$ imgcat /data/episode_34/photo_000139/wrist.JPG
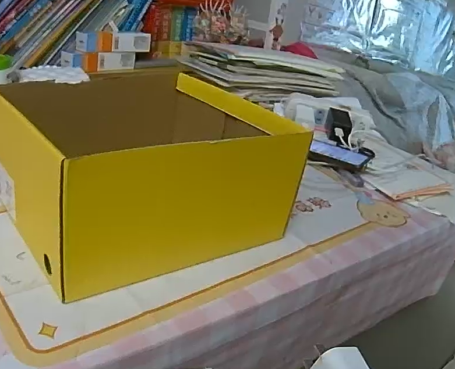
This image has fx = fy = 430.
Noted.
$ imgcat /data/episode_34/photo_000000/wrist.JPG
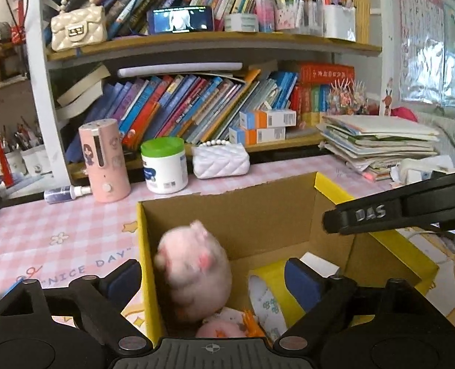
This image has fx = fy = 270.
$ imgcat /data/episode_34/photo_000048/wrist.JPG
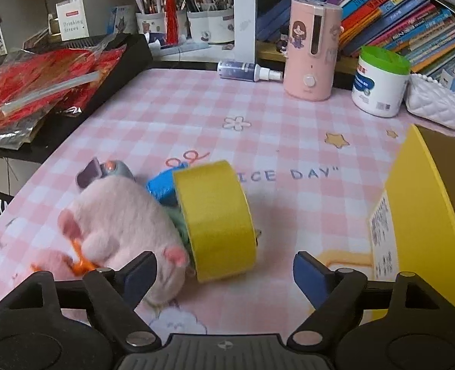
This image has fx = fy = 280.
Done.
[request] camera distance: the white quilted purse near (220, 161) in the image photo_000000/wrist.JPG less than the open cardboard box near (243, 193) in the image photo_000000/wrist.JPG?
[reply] No.
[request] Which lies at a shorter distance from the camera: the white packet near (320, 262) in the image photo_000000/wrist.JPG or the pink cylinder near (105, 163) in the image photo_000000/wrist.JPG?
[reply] The nearer one is the white packet.
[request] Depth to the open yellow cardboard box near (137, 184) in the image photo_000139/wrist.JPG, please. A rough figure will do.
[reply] Maybe 0.29 meters.
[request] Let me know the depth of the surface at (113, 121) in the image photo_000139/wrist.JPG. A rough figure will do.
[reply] Depth: 0.50 meters.
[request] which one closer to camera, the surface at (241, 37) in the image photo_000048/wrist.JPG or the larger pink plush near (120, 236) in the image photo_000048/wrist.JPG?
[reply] The larger pink plush near (120, 236) in the image photo_000048/wrist.JPG, it seems.
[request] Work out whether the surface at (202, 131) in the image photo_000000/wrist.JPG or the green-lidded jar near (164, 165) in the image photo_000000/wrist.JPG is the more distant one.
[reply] The surface at (202, 131) in the image photo_000000/wrist.JPG.
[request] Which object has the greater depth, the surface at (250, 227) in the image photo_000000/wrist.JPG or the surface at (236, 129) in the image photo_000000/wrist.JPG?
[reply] I'd go with the surface at (236, 129) in the image photo_000000/wrist.JPG.
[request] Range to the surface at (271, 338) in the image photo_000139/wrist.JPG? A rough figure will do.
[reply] About 0.39 meters.
